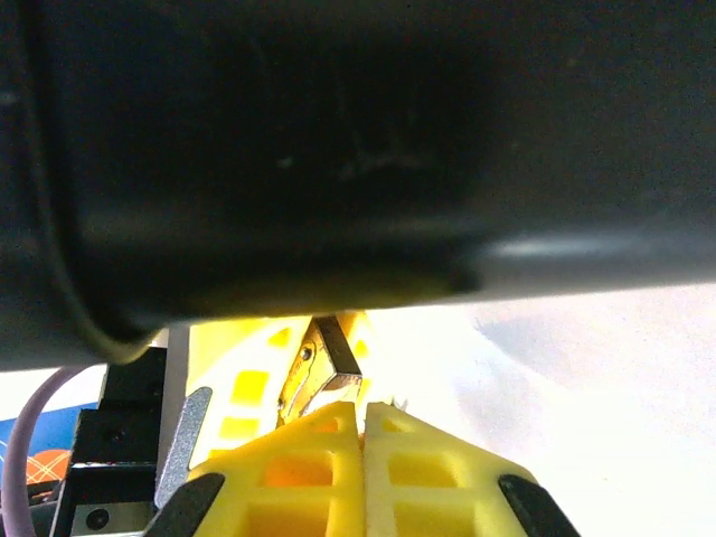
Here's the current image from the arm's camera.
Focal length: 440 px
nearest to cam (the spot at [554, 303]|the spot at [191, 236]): The spot at [191, 236].
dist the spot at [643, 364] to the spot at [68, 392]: 817 mm.
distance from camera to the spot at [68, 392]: 698 mm.
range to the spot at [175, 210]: 49 mm.
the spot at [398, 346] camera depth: 389 mm.
